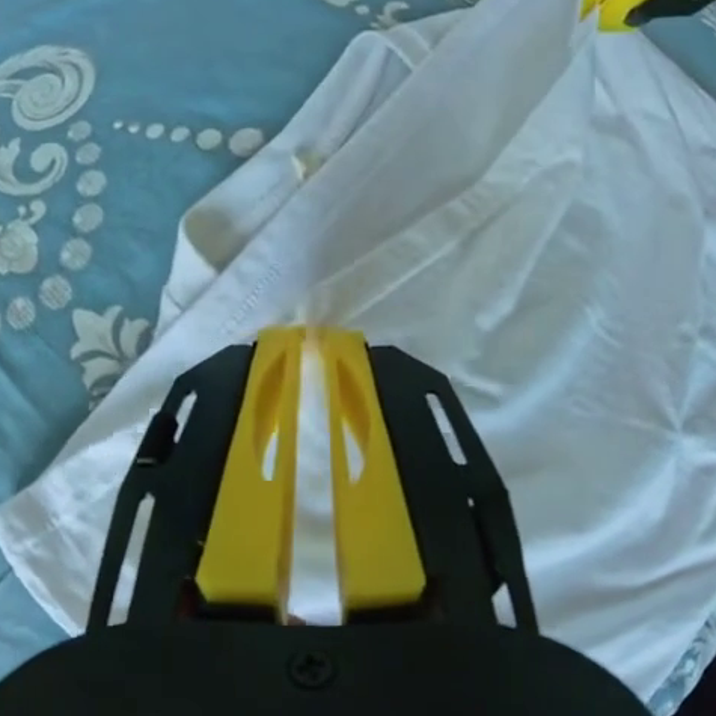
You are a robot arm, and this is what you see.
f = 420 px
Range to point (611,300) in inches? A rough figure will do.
11

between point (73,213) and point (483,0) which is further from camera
point (483,0)

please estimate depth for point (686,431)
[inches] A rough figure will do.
10

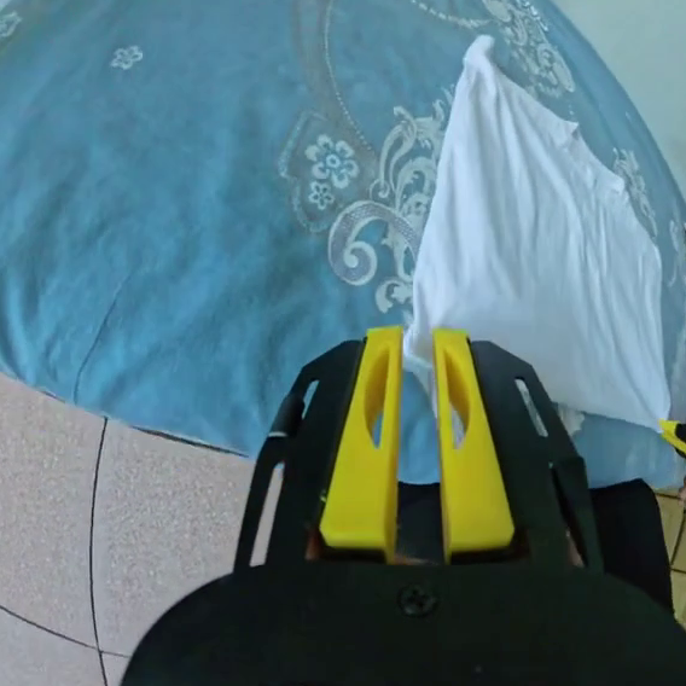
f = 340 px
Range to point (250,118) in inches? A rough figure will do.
9

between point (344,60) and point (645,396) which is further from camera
point (645,396)

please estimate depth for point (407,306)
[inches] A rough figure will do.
11

